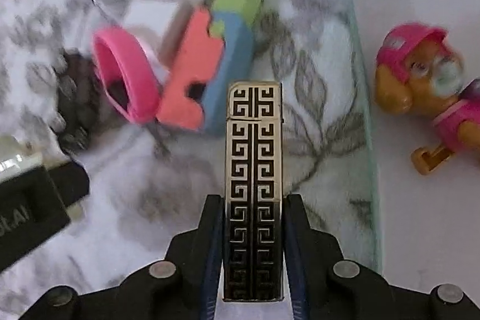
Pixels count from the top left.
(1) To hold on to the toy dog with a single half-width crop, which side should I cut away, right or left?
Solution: Left.
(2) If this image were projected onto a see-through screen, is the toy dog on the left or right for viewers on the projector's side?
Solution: Right.
